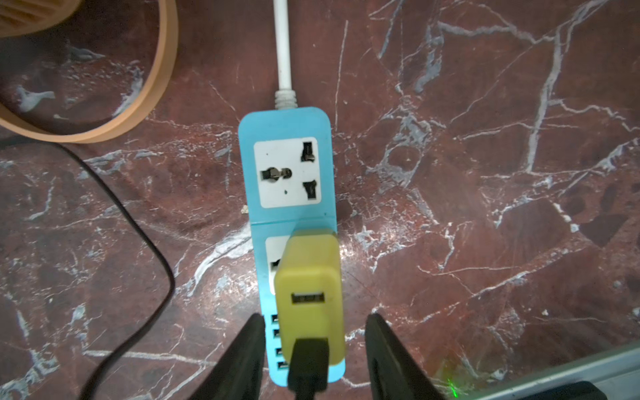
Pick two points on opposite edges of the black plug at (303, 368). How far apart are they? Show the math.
Physical span ≈ 1.3 cm
Edge pixels: (289, 367), (328, 370)
Span in the image = sqrt((328 - 289)^2 + (370 - 367)^2) = 39 px
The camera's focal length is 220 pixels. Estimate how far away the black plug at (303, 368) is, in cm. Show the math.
Distance = focal length * physical span / span in the image = 220 * 1.3 / 39 = 7.3 cm
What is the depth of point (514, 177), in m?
0.156
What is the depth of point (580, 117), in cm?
14.9
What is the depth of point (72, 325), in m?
0.171
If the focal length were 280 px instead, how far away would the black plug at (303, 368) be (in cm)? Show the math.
Distance = focal length * physical span / span in the image = 280 * 1.3 / 39 = 9.3 cm
